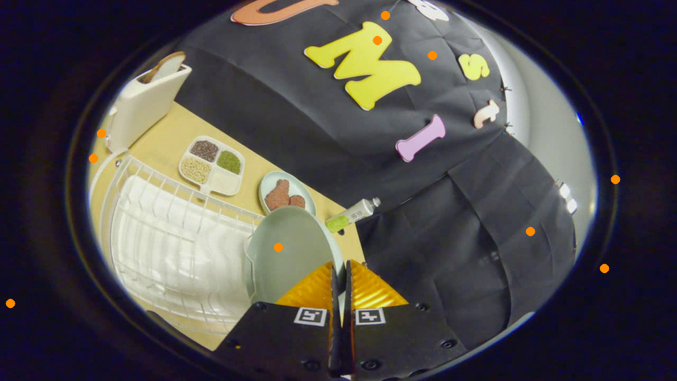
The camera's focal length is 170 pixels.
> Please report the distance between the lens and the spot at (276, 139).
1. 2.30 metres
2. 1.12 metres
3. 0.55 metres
3.
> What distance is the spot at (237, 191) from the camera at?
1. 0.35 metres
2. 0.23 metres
1.
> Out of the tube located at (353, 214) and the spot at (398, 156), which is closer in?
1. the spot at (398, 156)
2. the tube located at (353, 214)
2.
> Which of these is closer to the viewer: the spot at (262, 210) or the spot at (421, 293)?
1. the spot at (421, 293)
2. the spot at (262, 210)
2.
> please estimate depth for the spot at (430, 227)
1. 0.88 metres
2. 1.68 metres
1.
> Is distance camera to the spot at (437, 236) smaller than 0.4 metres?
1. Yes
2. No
2.
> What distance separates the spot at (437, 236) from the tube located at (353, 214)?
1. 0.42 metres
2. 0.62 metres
2.
